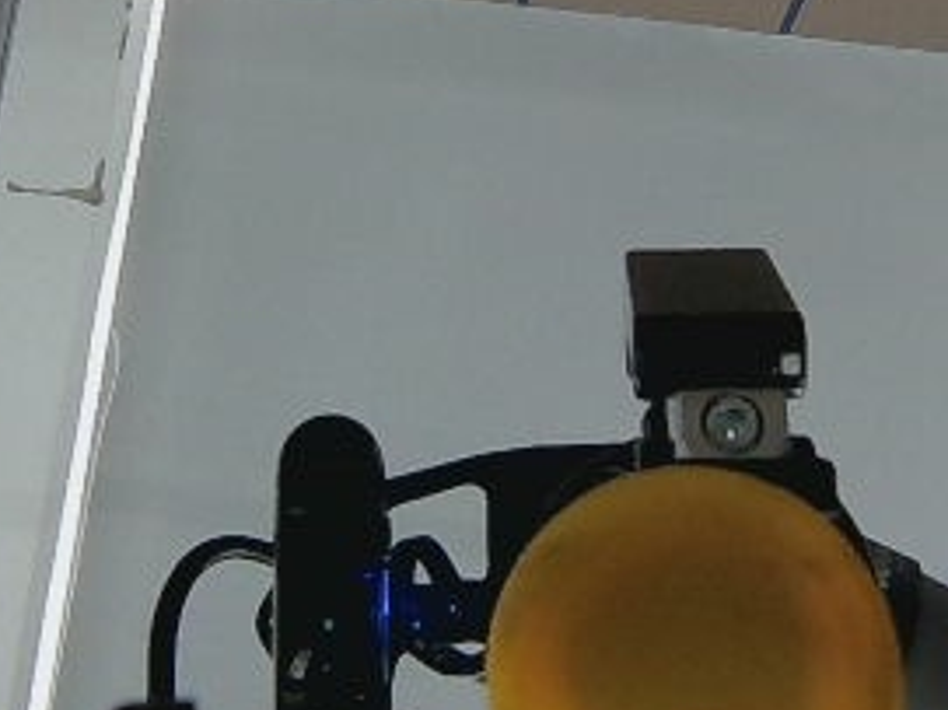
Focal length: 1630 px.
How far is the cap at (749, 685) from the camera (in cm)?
15.5
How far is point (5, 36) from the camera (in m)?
1.434
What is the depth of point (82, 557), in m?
2.367
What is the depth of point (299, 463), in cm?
34.6
